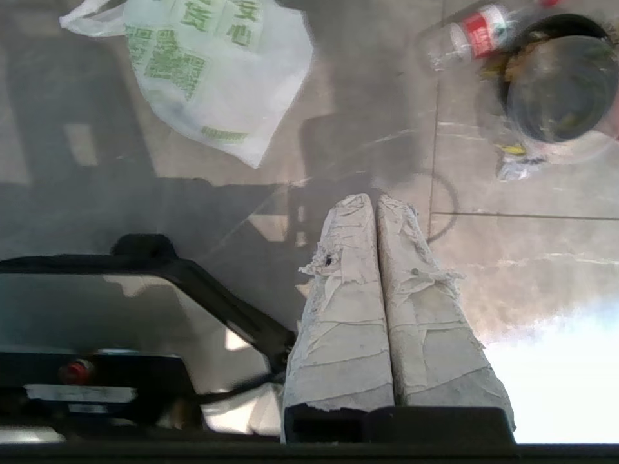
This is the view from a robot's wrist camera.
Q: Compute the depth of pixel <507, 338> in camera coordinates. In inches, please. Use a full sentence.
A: From where the picture was taken, pixel <507, 338> is about 28 inches away.
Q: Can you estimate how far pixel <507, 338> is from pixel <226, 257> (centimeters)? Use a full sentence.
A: Going straight from pixel <226, 257> to pixel <507, 338> covers 51 centimeters.
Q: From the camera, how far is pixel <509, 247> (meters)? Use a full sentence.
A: From where the picture was taken, pixel <509, 247> is about 0.68 meters away.
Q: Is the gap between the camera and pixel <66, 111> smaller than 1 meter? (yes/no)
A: yes
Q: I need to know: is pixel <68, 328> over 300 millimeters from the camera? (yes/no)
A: yes
